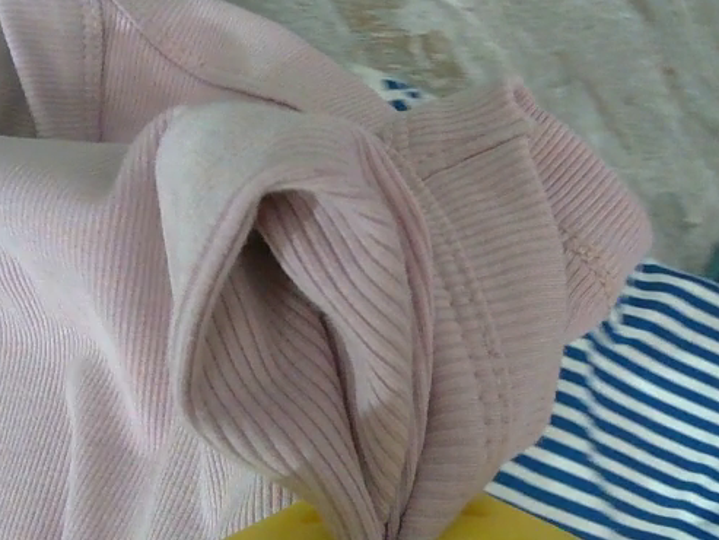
[request] Camera-wise, pixel (429,381) or pixel (200,499), which is closer?
[reply] pixel (429,381)
[request] Looking at this photo, what's the depth of pixel (712,269)? Measure in millimeters. A rough figure will do. Just the number.
[reply] 303
[request] From where this photo was taken, how far away is pixel (53,469)? Measure in millimeters. A rough figure will do. Just the number.
[reply] 130
